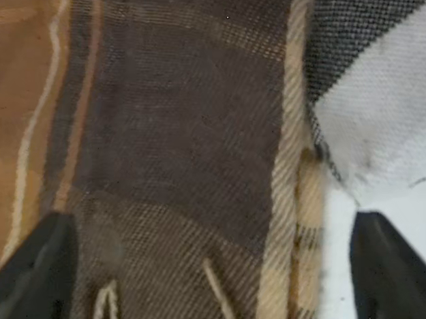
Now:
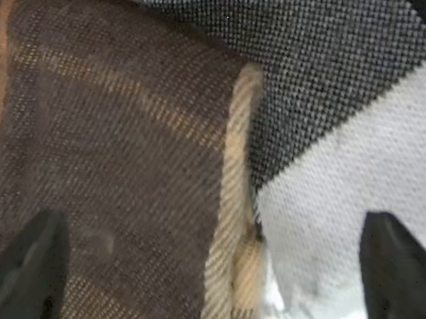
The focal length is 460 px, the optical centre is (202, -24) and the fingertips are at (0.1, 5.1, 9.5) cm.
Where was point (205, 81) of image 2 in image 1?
[267, 3]
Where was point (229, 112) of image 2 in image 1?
[287, 25]
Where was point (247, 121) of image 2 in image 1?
[303, 34]
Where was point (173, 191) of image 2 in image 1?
[242, 111]
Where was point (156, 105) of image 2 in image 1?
[226, 30]
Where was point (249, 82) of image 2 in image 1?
[304, 0]
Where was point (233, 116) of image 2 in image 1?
[291, 28]
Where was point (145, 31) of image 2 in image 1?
out of view
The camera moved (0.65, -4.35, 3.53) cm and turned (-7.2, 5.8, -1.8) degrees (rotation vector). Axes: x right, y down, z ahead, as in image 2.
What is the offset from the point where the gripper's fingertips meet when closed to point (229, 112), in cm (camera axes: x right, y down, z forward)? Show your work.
In image 1: (287, 25)
Lens distortion: small
Corrected for the turn = (287, 25) rotated by (7.2, -5.8, 1.8) degrees = (239, -31)
Disparity in y = -31 - 112 = -143 px
Pixels from centre = -31 - (-24) = -7 px
Depth = (focal length * move down - pixels from centre * move ahead) / disparity = (460 * (-4.35) - (-7) * 3.53) / (-143) = (-2001 - (-24.71)) / (-143) = -1976.29 / (-143) = 13.8 cm
Right of the camera: about 0.8 cm
Down from the camera: about 3.8 cm
From the fingertips = (right, down, depth) - fingertips = (0.8, 3.8, 13.8) - (0.1, 5.1, 9.5) = (0.7, -1.3, 4.3) cm
Between the fingers? no
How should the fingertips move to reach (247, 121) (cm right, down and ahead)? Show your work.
In image 1: (303, 34)
Lens distortion: small
Corrected for the turn = (303, 34) rotated by (7.2, -5.8, 1.8) degrees = (254, -22)
Disparity in y = -22 - 121 = -143 px
Pixels from centre = -22 - (-24) = 2 px
Depth = (focal length * move down - pixels from centre * move ahead) / disparity = (460 * (-4.35) - 2 * 3.53) / (-143) = (-2001 - 7.06) / (-143) = -2008.06 / (-143) = 14.0 cm
Right of the camera: about 1.4 cm
Down from the camera: about 4.2 cm
From the fingertips = (right, down, depth) - fingertips = (1.4, 4.2, 14.0) - (0.1, 5.1, 9.5) = (1.3, -0.9, 4.5) cm
Between the fingers? no
